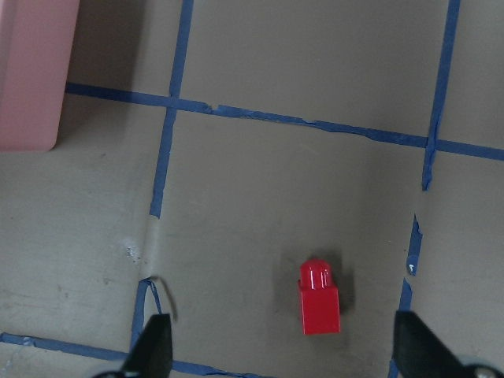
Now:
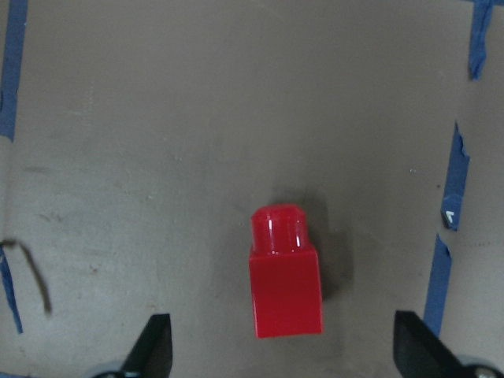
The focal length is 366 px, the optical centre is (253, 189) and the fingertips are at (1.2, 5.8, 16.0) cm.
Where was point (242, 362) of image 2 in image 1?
[290, 350]
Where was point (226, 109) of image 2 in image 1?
[284, 204]
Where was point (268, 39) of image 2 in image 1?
[309, 166]
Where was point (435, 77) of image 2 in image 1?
[403, 189]
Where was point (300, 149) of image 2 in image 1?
[326, 227]
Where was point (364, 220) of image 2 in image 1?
[361, 269]
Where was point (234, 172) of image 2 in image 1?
[288, 240]
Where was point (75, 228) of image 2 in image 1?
[194, 270]
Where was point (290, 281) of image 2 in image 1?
[323, 304]
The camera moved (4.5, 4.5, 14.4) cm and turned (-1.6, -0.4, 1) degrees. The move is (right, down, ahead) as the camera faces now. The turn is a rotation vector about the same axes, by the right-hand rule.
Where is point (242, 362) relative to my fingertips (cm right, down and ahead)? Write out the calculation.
In image 1: (290, 350)
Lens distortion: small
Without the rotation = (290, 350) rotated by (1.6, 0.4, -1) degrees = (295, 337)
Disparity in x = 295 - 242 = 53 px
Pixels from centre = 295 - 253 = 42 px
Depth = (focal length × move right - pixels from centre × move ahead) / disparity = (366 × 4.5 - 42 × 14.4) / 53 = (1647 - 604.8) / 53 = 1042.2 / 53 = 19.7 cm
Right of the camera = (x - centre x) × depth / focal length = (242 - 253) × 19.7 / 366 = -0.6 cm
Down from the camera = (y - centre y) × depth / focal length = (362 - 189) × 19.7 / 366 = 9.3 cm
From the fingertips = (right, down, depth) - fingertips = (-0.6, 9.3, 19.7) - (1.2, 5.8, 16.0) = (-1.8, 3.5, 3.7) cm
Is that point where the fingertips would close? no
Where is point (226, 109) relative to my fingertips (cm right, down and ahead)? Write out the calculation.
In image 1: (284, 204)
Lens distortion: small
Without the rotation = (284, 204) rotated by (1.6, 0.4, -1) degrees = (287, 193)
Disparity in y = 193 - 109 = 84 px
Pixels from centre = 193 - 189 = 4 px
Depth = (focal length × move down - pixels from centre × move ahead) / disparity = (366 × 4.5 - 4 × 14.4) / 84 = (1647 - 57.6) / 84 = 1589.4 / 84 = 18.9 cm
Right of the camera = (x - centre x) × depth / focal length = (226 - 253) × 18.9 / 366 = -1.4 cm
Down from the camera = (y - centre y) × depth / focal length = (109 - 189) × 18.9 / 366 = -4.1 cm
From the fingertips = (right, down, depth) - fingertips = (-1.4, -4.1, 18.9) - (1.2, 5.8, 16.0) = (-2.6, -9.9, 2.9) cm
Is that point where the fingertips would close? no
